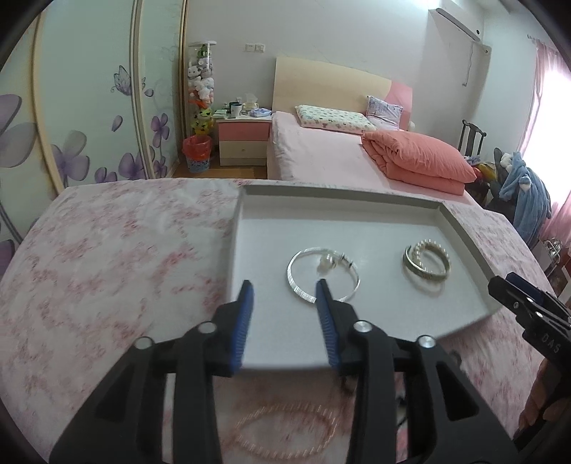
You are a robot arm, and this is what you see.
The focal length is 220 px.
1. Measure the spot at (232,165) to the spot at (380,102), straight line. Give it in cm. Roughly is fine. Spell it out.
One hundred fifty-seven centimetres.
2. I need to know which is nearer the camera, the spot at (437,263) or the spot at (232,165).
The spot at (437,263).
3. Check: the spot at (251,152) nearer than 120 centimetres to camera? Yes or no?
No.
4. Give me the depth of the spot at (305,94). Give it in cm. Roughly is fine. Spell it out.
One hundred seventy-four centimetres.
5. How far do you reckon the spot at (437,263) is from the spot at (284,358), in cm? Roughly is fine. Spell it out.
Twenty-three centimetres.
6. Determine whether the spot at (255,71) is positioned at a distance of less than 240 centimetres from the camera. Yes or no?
Yes.
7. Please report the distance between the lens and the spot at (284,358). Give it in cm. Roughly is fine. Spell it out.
Fifteen centimetres.
